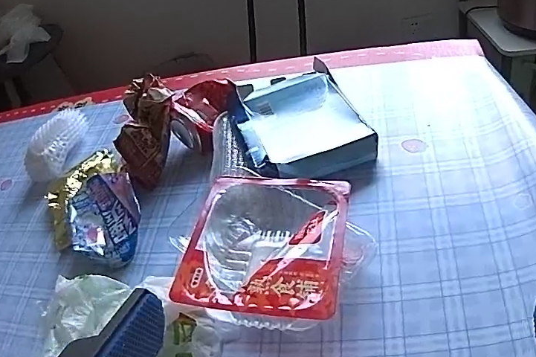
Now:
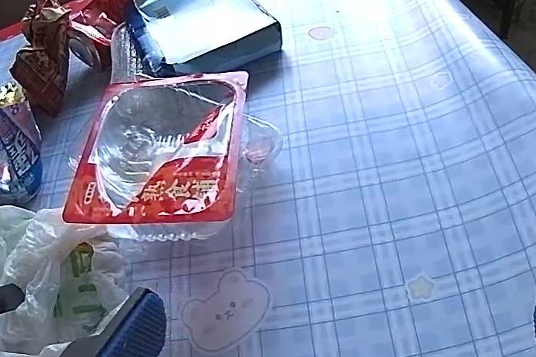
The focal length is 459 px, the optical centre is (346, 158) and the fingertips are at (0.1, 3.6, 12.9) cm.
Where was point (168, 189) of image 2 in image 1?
[273, 285]
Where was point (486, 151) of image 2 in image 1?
out of view
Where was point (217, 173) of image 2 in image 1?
[320, 276]
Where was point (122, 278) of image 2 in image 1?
[216, 353]
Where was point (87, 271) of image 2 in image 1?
[187, 341]
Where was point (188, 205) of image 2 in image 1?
[292, 302]
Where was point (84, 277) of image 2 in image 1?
[183, 346]
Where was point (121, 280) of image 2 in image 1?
[216, 353]
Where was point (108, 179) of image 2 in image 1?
[211, 265]
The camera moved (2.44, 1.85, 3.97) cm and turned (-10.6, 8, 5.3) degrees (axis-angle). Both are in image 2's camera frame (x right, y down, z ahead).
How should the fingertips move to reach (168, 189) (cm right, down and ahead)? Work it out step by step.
Same point in image 1: (273, 285)
Lens distortion: too large to triangulate
Depth by eye ≈ 28.2 cm
Right of the camera ≈ -11.6 cm
Down from the camera ≈ 2.1 cm
From the fingertips = (right, down, depth) − fingertips = (-11.6, 2.1, 28.2) − (0.1, 3.6, 12.9) = (-11.7, -1.5, 15.3) cm
If I closed now, would that point be between the fingertips? no
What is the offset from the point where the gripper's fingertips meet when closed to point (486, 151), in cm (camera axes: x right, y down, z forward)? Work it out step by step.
Same point in image 1: out of view, so can't triangulate
Depth by eye ≈ 34.0 cm
Right of the camera ≈ 10.8 cm
Down from the camera ≈ -0.5 cm
From the fingertips = (right, down, depth) − fingertips = (10.8, -0.5, 34.0) − (0.1, 3.6, 12.9) = (10.7, -4.1, 21.1) cm
If I closed now, would that point be between the fingertips? no
